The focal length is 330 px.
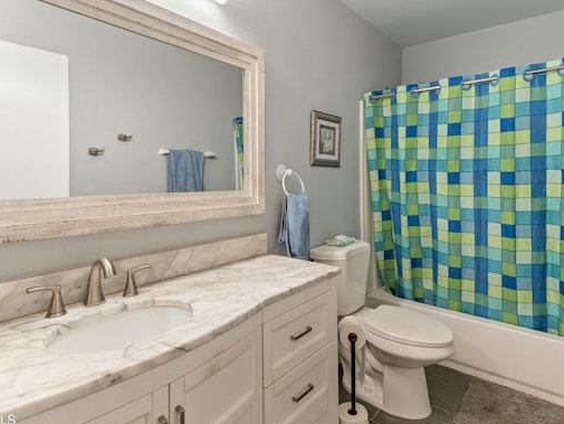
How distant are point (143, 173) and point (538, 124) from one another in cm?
207

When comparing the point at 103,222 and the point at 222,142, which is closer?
the point at 103,222

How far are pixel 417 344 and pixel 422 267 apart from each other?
0.86m

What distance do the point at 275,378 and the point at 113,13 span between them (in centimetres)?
135

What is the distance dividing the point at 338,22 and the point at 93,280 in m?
2.09

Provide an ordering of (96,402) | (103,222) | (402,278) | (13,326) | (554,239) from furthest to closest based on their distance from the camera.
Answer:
(402,278)
(554,239)
(103,222)
(13,326)
(96,402)

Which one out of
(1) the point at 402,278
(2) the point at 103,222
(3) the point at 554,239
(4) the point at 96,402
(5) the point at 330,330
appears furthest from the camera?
(1) the point at 402,278

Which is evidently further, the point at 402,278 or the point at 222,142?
the point at 402,278

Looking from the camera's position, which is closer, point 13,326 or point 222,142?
point 13,326

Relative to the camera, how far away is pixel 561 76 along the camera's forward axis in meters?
1.70

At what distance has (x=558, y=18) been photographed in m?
2.29

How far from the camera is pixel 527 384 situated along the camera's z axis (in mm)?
1866

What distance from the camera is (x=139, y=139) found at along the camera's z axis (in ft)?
4.10

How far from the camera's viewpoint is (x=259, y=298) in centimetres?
107

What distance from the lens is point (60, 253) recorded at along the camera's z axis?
106cm

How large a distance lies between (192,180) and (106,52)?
1.79 feet

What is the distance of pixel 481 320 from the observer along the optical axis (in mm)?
2047

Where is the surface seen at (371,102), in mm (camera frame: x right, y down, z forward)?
(660, -806, 2391)

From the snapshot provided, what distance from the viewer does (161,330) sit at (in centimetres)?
108

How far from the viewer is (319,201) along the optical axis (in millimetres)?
2109

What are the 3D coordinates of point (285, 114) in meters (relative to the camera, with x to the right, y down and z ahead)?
(0.02, -0.54, 1.81)

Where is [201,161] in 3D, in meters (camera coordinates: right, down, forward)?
(-0.35, -0.22, 1.46)

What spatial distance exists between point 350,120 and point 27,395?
2.23 metres
